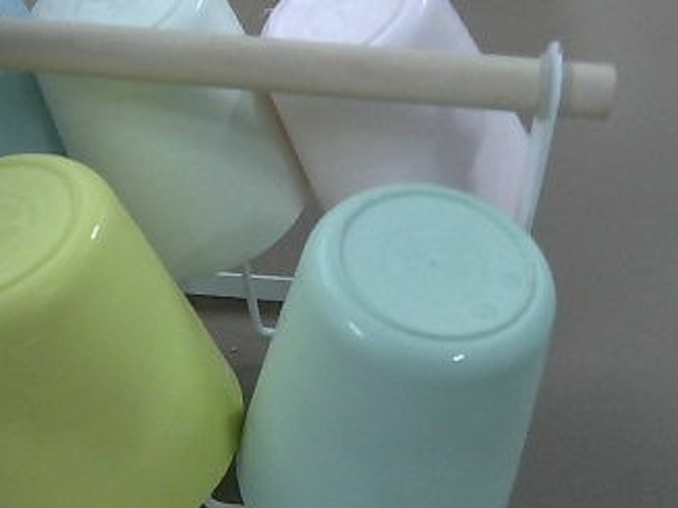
Find the depth of point (x=548, y=442).
Answer: 366 millimeters
I need the actual distance from point (x=268, y=442) to point (x=71, y=442), not the on-screen one.
Answer: 47 millimeters
Tell me which of point (x=268, y=442) and point (x=486, y=30) is more distant from the lens.
Answer: point (x=486, y=30)
Report the point-to-point distance between point (x=486, y=30) and point (x=504, y=370).
Answer: 384 millimeters
What's the range from the camera to point (x=71, y=442)?
Answer: 220 millimeters
Between point (x=297, y=46) and point (x=635, y=475), which is further from where the shot was taken?
Answer: point (x=635, y=475)
Would you say point (x=504, y=370) lies more than 100 millimeters from where the camera is?
Answer: yep
